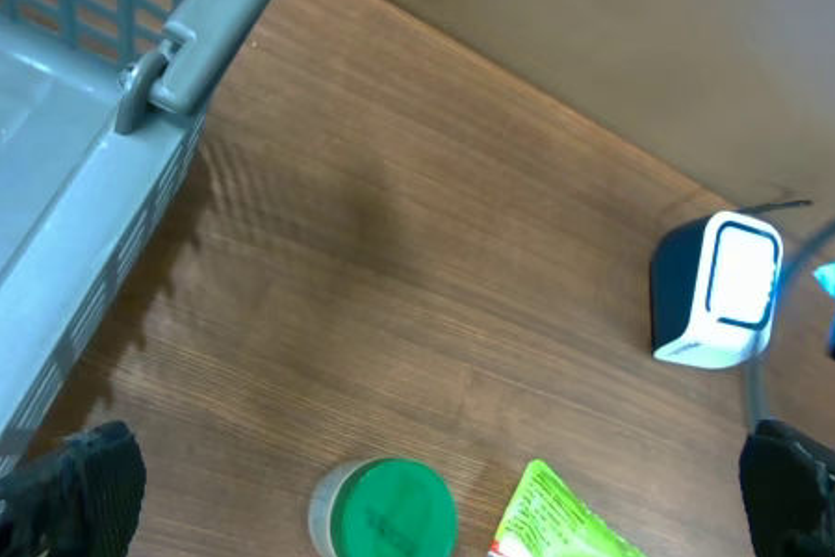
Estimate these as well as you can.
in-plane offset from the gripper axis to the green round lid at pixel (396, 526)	Left by 1.0 inches, then down by 8.0 inches
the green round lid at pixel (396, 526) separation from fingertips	10.0 inches
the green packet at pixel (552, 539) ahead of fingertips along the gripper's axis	8.3 inches
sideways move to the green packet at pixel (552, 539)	Right by 2.9 inches
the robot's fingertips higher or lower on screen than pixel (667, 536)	Higher
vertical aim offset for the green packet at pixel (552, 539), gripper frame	Down by 11.6 inches
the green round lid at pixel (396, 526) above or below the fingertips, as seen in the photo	Below
